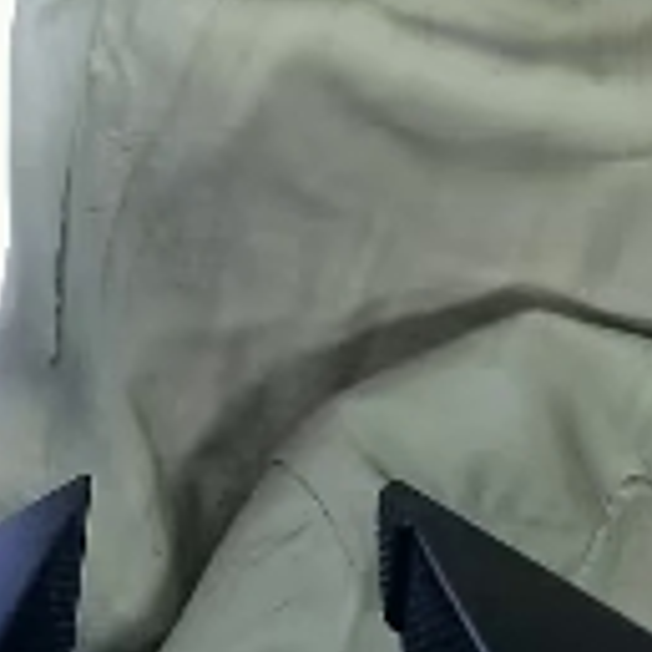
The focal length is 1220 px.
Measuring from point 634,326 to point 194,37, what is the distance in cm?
14.9

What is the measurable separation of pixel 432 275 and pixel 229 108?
0.071 metres

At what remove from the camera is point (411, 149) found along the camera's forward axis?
30.2 cm

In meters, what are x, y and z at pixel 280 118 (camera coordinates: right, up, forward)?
(-0.011, 0.048, 0.282)

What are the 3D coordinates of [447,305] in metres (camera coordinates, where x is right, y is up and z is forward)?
(0.031, 0.005, 0.316)

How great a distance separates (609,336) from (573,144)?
0.052 m

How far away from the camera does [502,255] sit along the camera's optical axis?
0.320 m

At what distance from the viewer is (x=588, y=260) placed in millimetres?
331

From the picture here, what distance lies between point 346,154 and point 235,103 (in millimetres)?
33

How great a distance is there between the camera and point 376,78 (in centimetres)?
28.8

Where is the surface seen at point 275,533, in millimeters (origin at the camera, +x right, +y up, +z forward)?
(-13, -51, 301)

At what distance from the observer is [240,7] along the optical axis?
0.882 feet

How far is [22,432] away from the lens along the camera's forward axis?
0.928 ft

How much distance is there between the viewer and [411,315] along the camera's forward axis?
314mm

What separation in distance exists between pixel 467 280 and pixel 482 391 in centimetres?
2.9

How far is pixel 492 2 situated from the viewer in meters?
0.299

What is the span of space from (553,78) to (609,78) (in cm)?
1.8

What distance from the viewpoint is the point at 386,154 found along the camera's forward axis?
11.78 inches
